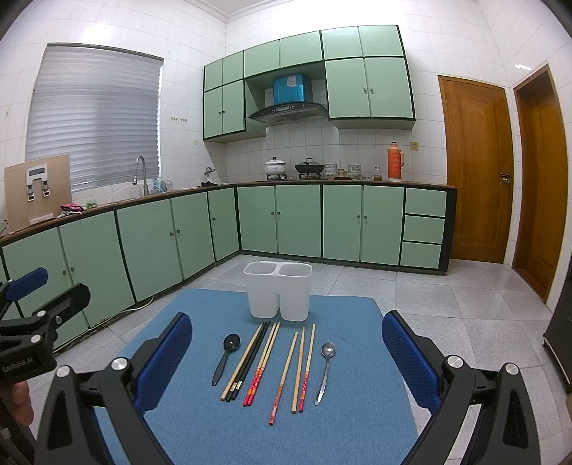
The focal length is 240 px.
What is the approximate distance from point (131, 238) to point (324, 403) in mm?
1577

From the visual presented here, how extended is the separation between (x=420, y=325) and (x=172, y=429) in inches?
53.92

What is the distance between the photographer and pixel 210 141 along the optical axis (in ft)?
8.925

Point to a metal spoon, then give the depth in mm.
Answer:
(325, 368), 366 mm

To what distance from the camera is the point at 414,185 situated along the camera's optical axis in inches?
66.94

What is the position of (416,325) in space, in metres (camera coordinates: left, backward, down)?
(-0.781, -1.163, 0.542)

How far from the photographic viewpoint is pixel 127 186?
1.765m

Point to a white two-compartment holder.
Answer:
(277,289)

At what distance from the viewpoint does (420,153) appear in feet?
6.755

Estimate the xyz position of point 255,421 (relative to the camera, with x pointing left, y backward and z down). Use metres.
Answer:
(0.047, -0.260, 0.275)

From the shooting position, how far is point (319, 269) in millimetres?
2109

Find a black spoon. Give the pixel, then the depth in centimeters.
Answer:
(226, 354), 40.0 centimeters

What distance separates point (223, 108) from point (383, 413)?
9.398 feet

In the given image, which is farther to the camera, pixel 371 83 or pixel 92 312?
pixel 371 83

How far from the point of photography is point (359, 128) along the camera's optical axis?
7.373ft

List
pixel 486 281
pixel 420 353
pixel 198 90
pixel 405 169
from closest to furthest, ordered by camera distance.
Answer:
pixel 420 353, pixel 486 281, pixel 405 169, pixel 198 90

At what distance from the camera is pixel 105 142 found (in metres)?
1.481

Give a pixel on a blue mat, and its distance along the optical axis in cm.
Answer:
(218,436), 22.6 cm

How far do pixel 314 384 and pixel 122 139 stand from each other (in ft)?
7.576

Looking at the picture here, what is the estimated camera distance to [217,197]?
220.4cm

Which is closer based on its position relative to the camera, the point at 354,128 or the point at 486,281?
the point at 486,281
